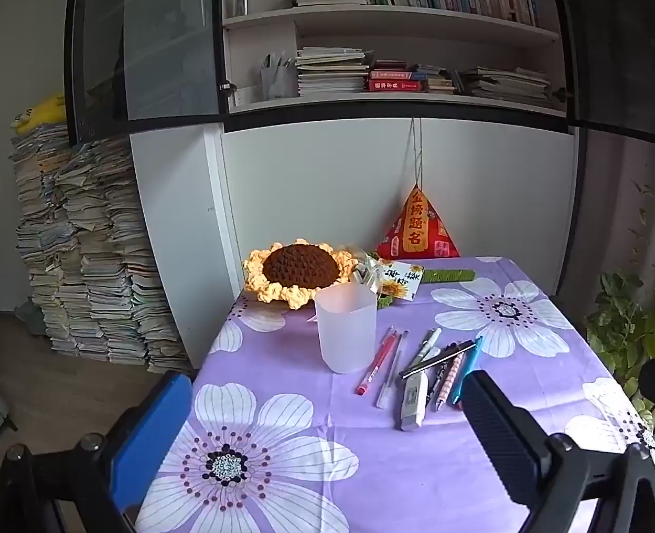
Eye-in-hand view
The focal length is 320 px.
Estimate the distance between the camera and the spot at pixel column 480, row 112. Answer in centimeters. 74.0
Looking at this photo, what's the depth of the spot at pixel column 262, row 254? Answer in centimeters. 61.2
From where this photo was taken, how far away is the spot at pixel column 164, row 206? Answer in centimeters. 79.3
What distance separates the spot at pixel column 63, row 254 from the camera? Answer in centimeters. 98.2
